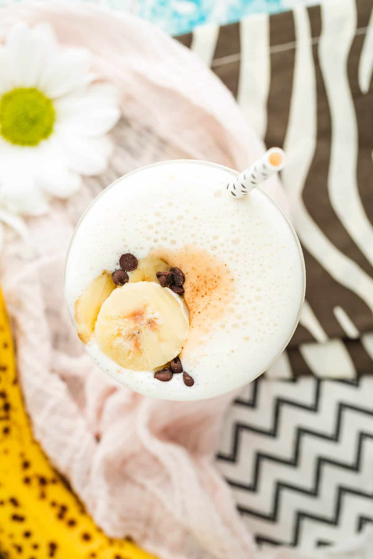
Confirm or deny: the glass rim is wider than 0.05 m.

yes

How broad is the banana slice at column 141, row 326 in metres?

Around 0.030 m across.

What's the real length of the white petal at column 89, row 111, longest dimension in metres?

Around 0.029 m, longest side.

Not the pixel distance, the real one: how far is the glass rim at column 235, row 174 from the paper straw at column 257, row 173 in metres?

0.031 m or so.

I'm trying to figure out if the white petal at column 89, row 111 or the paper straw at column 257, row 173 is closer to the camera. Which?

The paper straw, I think.

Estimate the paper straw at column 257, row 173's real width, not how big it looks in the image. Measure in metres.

About 0.006 m across.

